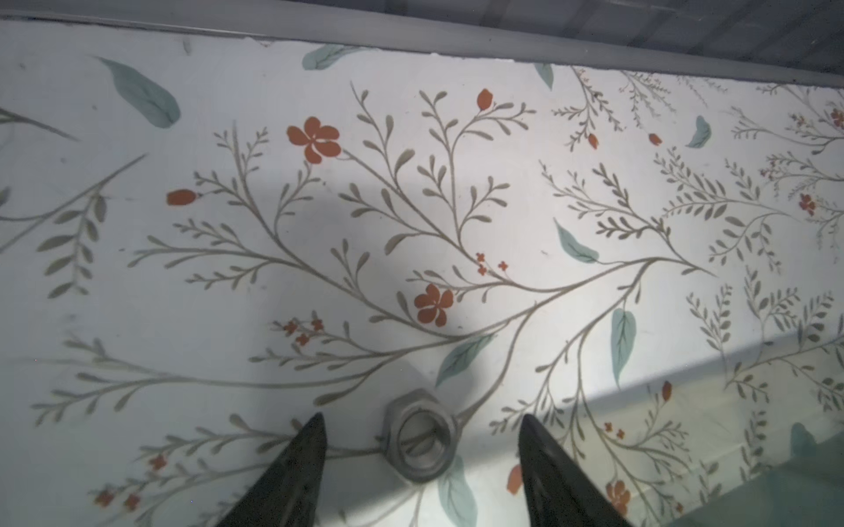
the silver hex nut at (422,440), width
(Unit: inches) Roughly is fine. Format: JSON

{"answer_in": 1}

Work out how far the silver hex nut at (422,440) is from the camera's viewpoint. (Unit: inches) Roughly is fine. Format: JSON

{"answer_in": 4}

